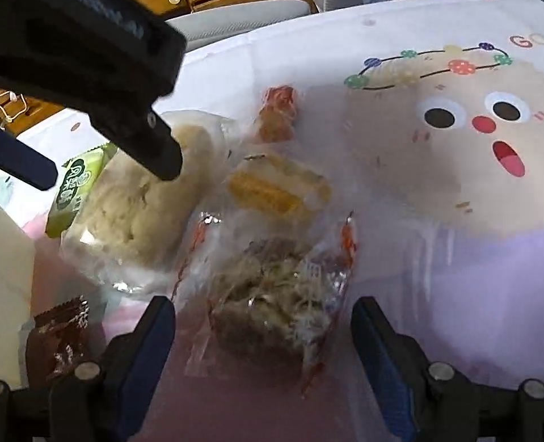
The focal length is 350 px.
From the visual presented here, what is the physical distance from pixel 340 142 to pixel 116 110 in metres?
0.12

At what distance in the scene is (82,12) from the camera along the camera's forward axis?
6.5 centimetres

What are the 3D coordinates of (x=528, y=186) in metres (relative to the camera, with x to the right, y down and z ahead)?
(0.125, -0.016, 0.135)

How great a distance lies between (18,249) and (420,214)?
0.773 ft

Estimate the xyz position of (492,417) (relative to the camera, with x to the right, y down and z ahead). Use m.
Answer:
(0.051, 0.046, 0.059)

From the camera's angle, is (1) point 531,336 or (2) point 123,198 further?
(2) point 123,198

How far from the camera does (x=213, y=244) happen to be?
15.3cm

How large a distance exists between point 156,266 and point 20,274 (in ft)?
0.34

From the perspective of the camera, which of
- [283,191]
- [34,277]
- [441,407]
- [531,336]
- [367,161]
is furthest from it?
[34,277]

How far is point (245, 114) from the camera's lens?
223mm

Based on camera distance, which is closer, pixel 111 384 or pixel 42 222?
pixel 111 384

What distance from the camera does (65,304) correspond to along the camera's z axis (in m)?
0.16

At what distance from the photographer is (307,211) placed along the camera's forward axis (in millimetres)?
147

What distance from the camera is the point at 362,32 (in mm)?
250

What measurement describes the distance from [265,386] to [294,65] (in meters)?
0.22

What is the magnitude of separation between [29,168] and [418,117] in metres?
0.22

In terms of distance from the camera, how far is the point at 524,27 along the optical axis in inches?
8.23

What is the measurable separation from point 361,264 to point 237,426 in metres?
0.08

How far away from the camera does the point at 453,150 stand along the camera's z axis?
160mm

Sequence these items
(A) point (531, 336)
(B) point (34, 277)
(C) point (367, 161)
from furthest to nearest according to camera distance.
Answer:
(B) point (34, 277) → (C) point (367, 161) → (A) point (531, 336)

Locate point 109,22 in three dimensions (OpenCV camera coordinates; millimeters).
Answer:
(-43, -52, 73)

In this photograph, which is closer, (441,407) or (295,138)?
(441,407)

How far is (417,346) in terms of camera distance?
0.09 metres
